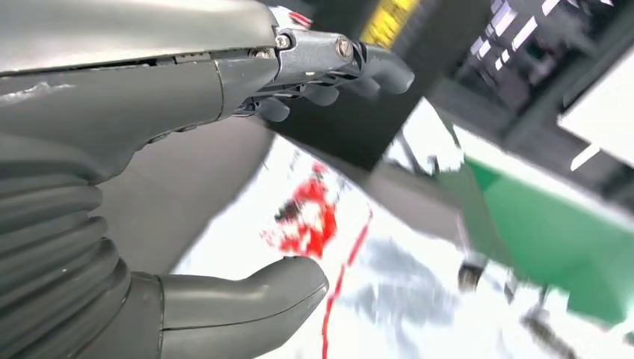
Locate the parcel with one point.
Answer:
(351, 262)

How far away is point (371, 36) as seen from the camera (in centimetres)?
29.5
